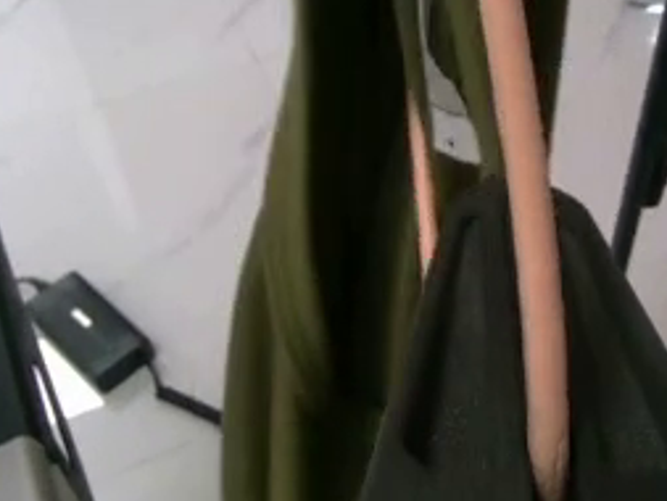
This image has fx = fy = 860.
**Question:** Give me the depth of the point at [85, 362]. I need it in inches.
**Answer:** 51.6

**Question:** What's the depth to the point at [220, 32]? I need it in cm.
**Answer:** 179.5

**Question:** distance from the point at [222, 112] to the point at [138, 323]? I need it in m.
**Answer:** 0.474

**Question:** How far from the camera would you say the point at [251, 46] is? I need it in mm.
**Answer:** 1759

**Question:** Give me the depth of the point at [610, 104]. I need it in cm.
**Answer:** 161.2

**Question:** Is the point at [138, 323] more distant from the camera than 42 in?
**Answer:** Yes

